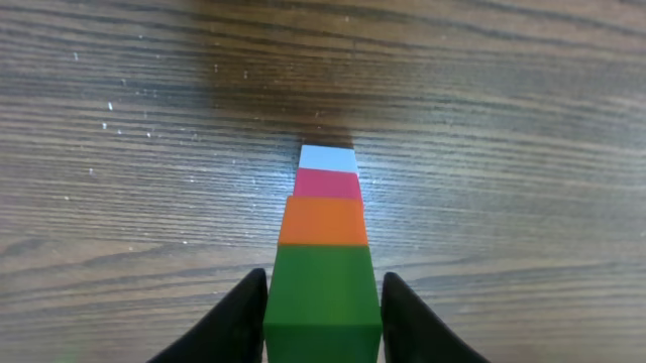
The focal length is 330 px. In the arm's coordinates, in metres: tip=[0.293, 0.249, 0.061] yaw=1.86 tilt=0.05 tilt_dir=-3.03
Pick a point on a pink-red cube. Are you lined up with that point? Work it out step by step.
Pink-red cube: pixel (328, 186)
Going straight down, the gripper lands at: (322, 286)
Offset right in the picture ~ 0.001 m
Offset up in the picture ~ 0.018 m
Picture right, in the arm's axes = (cos(yaw), sin(yaw)) = (cos(1.86), sin(1.86)) = (-0.285, 0.958)
Picture up, in the arm's axes = (-sin(yaw), cos(yaw)) = (-0.958, -0.285)
Move = offset right * picture right + offset up * picture up = 0.001 * (-0.285, 0.958) + 0.018 * (-0.958, -0.285) = (-0.018, -0.004) m
Goal = tip + move = (0.293, 0.249) + (-0.018, -0.004) = (0.275, 0.245) m
Length of the move = sqrt((-0.018)**2 + (-0.004)**2) = 0.018 m
Lined up (within 0.02 m)? 0.018 < 0.02, so yes
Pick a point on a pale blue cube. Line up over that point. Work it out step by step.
Pale blue cube: pixel (328, 159)
Going straight down, the gripper lands at: (322, 286)
Offset right in the picture ~ 0.002 m
Offset up in the picture ~ 0.017 m
Picture right, in the arm's axes = (cos(yaw), sin(yaw)) = (cos(1.86), sin(1.86)) = (-0.285, 0.958)
Picture up, in the arm's axes = (-sin(yaw), cos(yaw)) = (-0.958, -0.285)
Move = offset right * picture right + offset up * picture up = 0.002 * (-0.285, 0.958) + 0.017 * (-0.958, -0.285) = (-0.017, -0.003) m
Goal = tip + move = (0.293, 0.249) + (-0.017, -0.003) = (0.276, 0.246) m
Length of the move = sqrt((-0.017)**2 + (-0.003)**2) = 0.017 m
Lined up before the move (within 0.02 m)? 0.017 < 0.02, so yes
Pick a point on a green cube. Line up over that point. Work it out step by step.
Green cube: pixel (323, 282)
Going straight down, the gripper lands at: (322, 286)
Offset right in the picture ~ 0.000 m
Offset up in the picture ~ 0.014 m
Picture right, in the arm's axes = (cos(yaw), sin(yaw)) = (cos(1.86), sin(1.86)) = (-0.285, 0.958)
Picture up, in the arm's axes = (-sin(yaw), cos(yaw)) = (-0.958, -0.285)
Move = offset right * picture right + offset up * picture up = 0.000 * (-0.285, 0.958) + 0.014 * (-0.958, -0.285) = (-0.013, -0.004) m
Goal = tip + move = (0.293, 0.249) + (-0.013, -0.004) = (0.280, 0.245) m
Length of the move = sqrt((-0.013)**2 + (-0.004)**2) = 0.014 m
Lined up before the move (within 0.02 m)? 0.014 < 0.02, so yes
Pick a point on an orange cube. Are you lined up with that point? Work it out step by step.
Orange cube: pixel (323, 222)
Going straight down, the gripper lands at: (322, 286)
Offset right in the picture ~ 0.000 m
Offset up in the picture ~ 0.018 m
Picture right, in the arm's axes = (cos(yaw), sin(yaw)) = (cos(1.86), sin(1.86)) = (-0.285, 0.958)
Picture up, in the arm's axes = (-sin(yaw), cos(yaw)) = (-0.958, -0.285)
Move = offset right * picture right + offset up * picture up = 0.000 * (-0.285, 0.958) + 0.018 * (-0.958, -0.285) = (-0.017, -0.005) m
Goal = tip + move = (0.293, 0.249) + (-0.017, -0.005) = (0.276, 0.244) m
Length of the move = sqrt((-0.017)**2 + (-0.005)**2) = 0.018 m
Lined up (within 0.02 m)? 0.018 < 0.02, so yes
